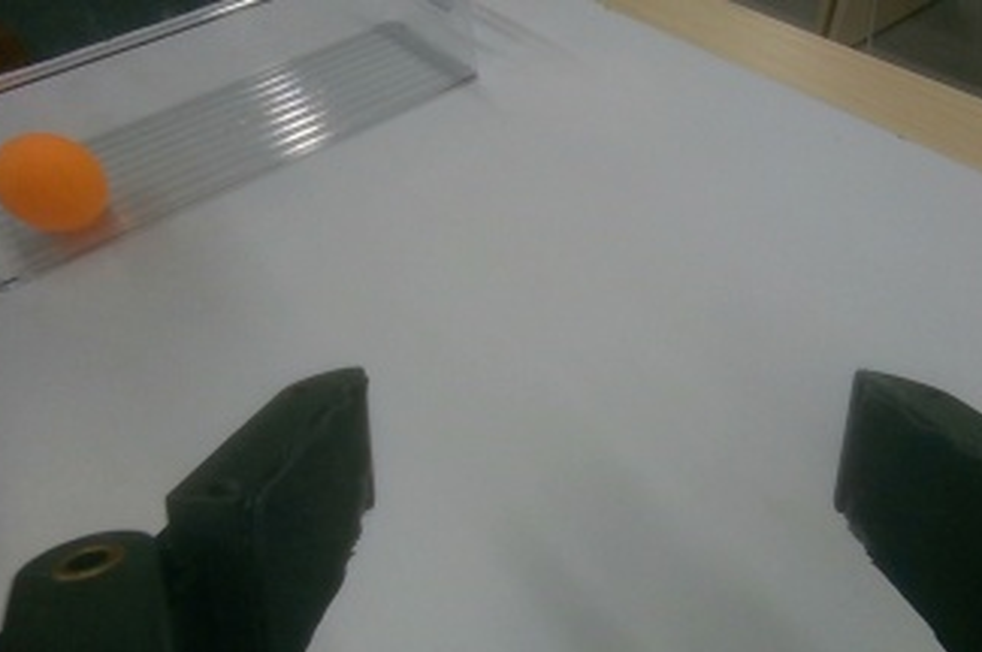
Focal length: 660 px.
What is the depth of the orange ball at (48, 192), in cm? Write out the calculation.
Physical size ≈ 4.0 cm
Edges: (48, 134), (48, 230)
Size in the image = 230 - 134 = 96 px
Depth = focal length × physical size / size in the image = 660 × 4.0 / 96 = 27.5 cm
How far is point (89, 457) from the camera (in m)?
0.22
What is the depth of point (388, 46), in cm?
38.2
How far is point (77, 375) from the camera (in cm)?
24.2
